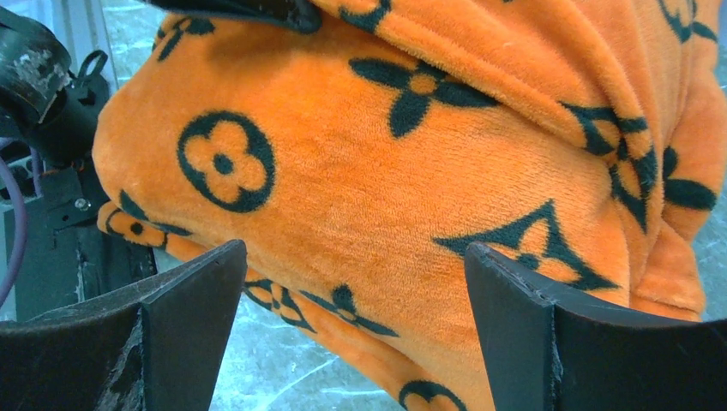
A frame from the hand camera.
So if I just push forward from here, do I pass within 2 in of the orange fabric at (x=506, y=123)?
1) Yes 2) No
2)
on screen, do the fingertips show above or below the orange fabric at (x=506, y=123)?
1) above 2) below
2)
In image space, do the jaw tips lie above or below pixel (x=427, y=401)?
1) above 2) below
1)
